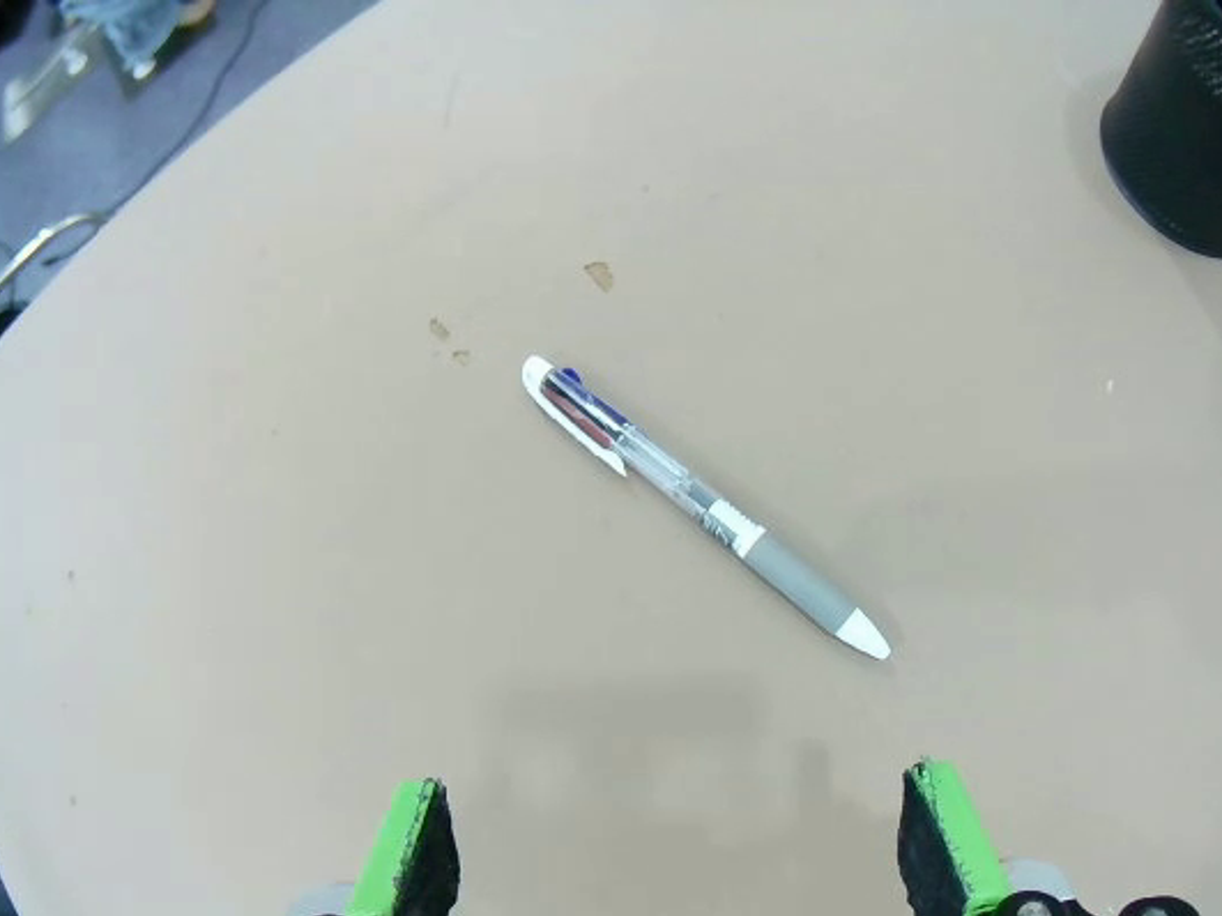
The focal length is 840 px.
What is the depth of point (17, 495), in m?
0.293
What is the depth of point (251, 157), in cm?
29.2
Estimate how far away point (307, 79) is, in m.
0.293
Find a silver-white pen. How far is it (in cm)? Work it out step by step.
Location: (707, 509)
Opposite edges: (523, 364), (880, 659)
Span in pixels = sqrt((880 - 523)^2 + (659 - 364)^2) = 463 px
True span: about 14.2 cm
Depth = focal length * true span / span in pixels = 840 * 14.2 / 463 = 25.8 cm
